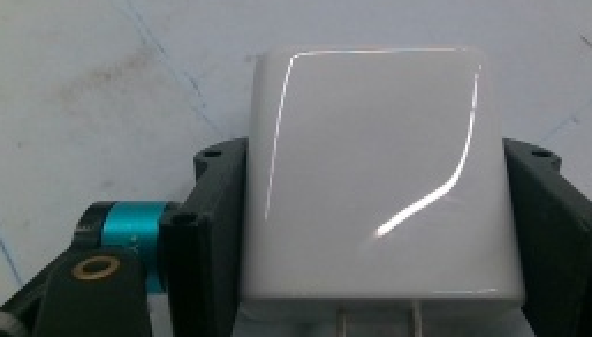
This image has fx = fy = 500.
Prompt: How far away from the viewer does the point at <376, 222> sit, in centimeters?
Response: approx. 7.7 cm

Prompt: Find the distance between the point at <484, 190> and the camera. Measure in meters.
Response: approx. 0.078 m

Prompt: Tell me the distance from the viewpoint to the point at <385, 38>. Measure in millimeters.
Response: approx. 130 mm

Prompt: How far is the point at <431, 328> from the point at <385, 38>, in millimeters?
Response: approx. 74 mm

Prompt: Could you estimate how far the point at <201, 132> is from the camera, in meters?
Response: approx. 0.123 m

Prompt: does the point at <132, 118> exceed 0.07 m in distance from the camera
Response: yes

